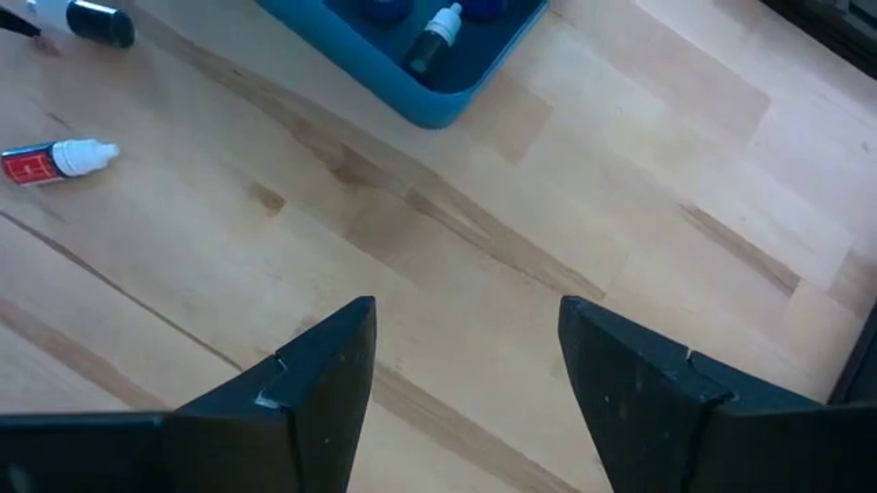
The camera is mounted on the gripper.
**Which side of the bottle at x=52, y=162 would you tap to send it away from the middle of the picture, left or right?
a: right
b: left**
a

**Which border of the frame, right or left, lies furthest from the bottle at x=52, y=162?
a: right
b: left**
a

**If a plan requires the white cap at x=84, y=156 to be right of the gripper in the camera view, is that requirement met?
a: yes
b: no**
b

